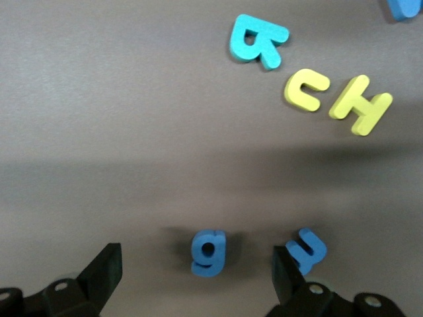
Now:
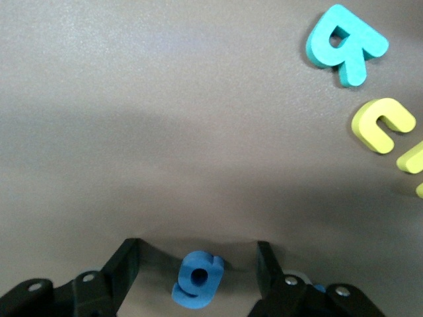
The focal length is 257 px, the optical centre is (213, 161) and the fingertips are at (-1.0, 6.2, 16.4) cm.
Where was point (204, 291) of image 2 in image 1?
[215, 261]
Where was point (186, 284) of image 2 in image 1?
[200, 258]
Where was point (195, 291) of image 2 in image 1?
[208, 262]
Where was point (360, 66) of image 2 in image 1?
[274, 52]
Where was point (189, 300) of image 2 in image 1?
[206, 271]
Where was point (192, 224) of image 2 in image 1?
[191, 210]
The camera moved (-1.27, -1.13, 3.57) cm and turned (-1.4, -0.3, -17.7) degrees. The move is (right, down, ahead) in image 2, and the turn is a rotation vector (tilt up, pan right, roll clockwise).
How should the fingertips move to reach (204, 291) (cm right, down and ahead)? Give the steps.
In image 1: (215, 261)
Lens distortion: small
Without the rotation = (215, 261) rotated by (1.4, 0.3, 17.7) degrees = (187, 250)
Parallax in y = 250 - 291 = -41 px
Pixels from centre = 250 - 161 = 89 px
Depth = (focal length * move down - pixels from centre * move ahead) / parallax = (257 * (-1.13) - 89 * 3.57) / (-41) = (-290.41 - 317.73) / (-41) = -608.14 / (-41) = 14.8 cm
Right of the camera = (x - centre x) * depth / focal length = (204 - 213) * 14.8 / 257 = -0.5 cm
Down from the camera = (y - centre y) * depth / focal length = (291 - 161) * 14.8 / 257 = 7.5 cm
From the fingertips = (right, down, depth) - fingertips = (-0.5, 7.5, 14.8) - (-1.0, 6.2, 16.4) = (0.5, 1.3, -1.6) cm
If I closed now, would that point be between the fingertips? maybe
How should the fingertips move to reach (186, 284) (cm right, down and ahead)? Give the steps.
In image 1: (200, 258)
Lens distortion: small
Without the rotation = (200, 258) rotated by (1.4, 0.3, 17.7) degrees = (174, 243)
Parallax in y = 243 - 284 = -41 px
Pixels from centre = 243 - 161 = 82 px
Depth = (focal length * move down - pixels from centre * move ahead) / parallax = (257 * (-1.13) - 82 * 3.57) / (-41) = (-290.41 - 292.74) / (-41) = -583.15 / (-41) = 14.2 cm
Right of the camera = (x - centre x) * depth / focal length = (186 - 213) * 14.2 / 257 = -1.5 cm
Down from the camera = (y - centre y) * depth / focal length = (284 - 161) * 14.2 / 257 = 6.8 cm
From the fingertips = (right, down, depth) - fingertips = (-1.5, 6.8, 14.2) - (-1.0, 6.2, 16.4) = (-0.5, 0.6, -2.2) cm
If I closed now, would that point be between the fingertips? yes
